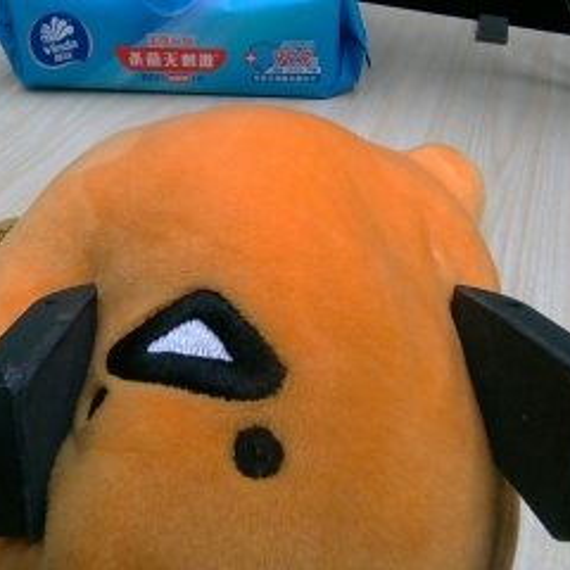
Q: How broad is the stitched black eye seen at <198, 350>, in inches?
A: ~0.6 in.
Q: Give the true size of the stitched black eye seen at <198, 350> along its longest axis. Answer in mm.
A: ~22 mm.
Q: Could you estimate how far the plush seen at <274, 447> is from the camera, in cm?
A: ~6.8 cm.
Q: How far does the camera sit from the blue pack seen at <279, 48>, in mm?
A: ~282 mm.
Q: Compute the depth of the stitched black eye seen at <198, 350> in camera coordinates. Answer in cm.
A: ~7.4 cm.
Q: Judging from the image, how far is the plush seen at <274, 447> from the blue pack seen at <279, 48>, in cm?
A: ~26.3 cm.
